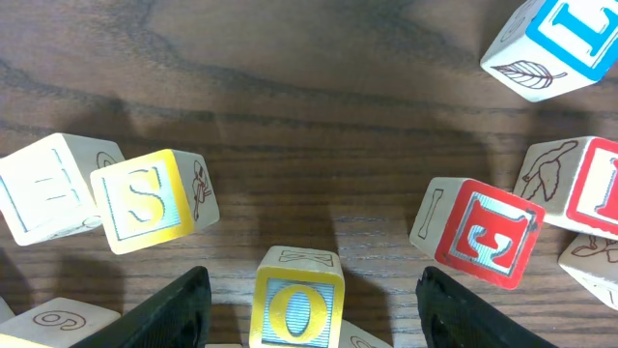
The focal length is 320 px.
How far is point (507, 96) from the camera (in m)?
0.13
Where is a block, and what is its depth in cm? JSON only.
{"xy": [477, 223], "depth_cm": 10.4}
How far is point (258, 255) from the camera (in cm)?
13.5
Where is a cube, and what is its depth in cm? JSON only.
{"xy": [153, 188], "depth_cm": 10.5}
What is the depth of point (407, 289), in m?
0.13
